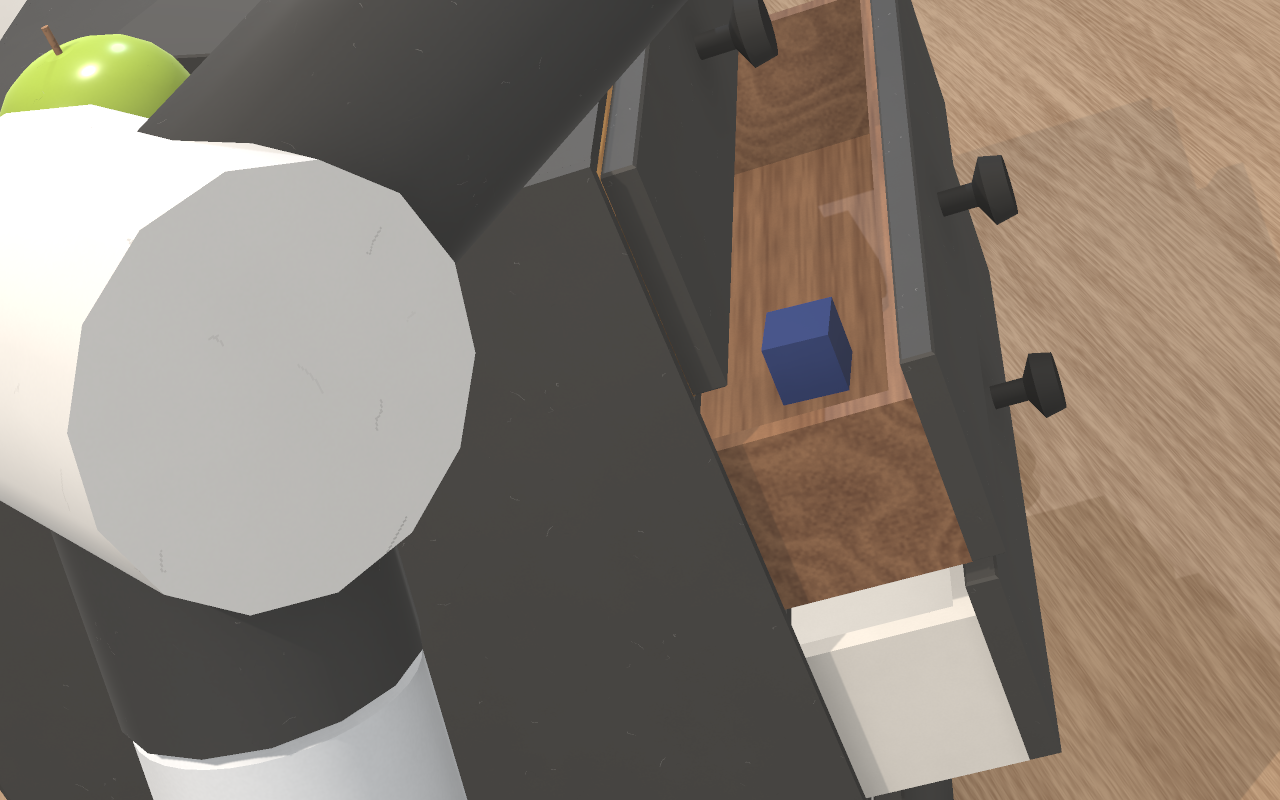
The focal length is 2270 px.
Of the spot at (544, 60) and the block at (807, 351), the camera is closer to the spot at (544, 60).
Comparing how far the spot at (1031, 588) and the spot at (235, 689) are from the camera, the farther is the spot at (1031, 588).
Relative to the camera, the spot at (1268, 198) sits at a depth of 127 centimetres.
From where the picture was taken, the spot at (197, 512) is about 38 centimetres away.
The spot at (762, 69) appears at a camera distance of 105 centimetres.
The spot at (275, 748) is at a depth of 41 centimetres.
